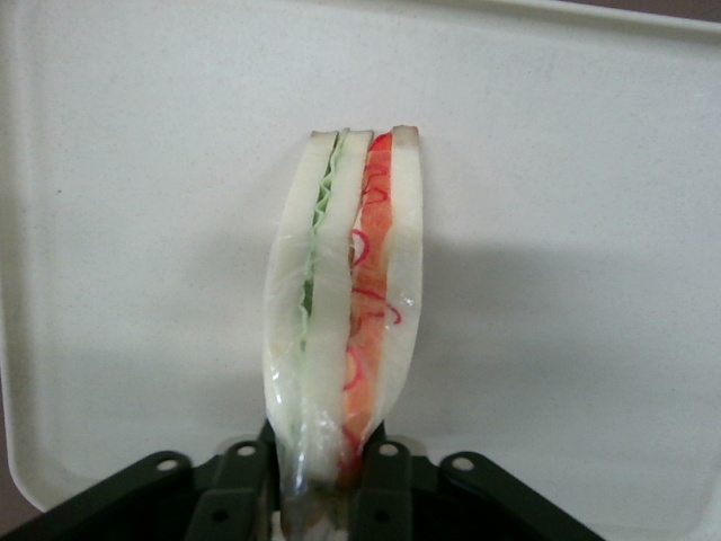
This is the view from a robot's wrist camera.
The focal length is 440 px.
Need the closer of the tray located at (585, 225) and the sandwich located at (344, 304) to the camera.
sandwich
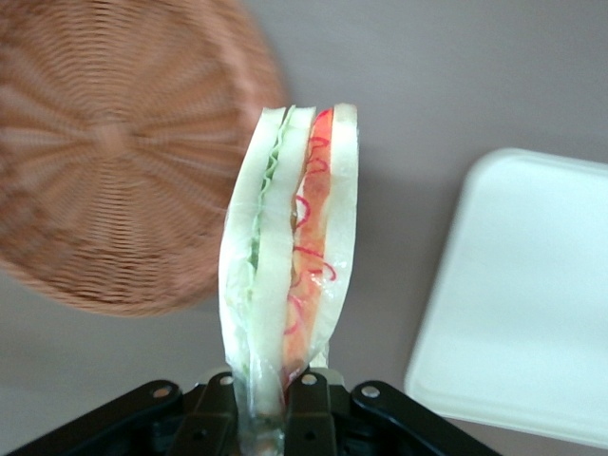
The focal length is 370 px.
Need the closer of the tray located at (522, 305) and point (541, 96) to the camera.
point (541, 96)
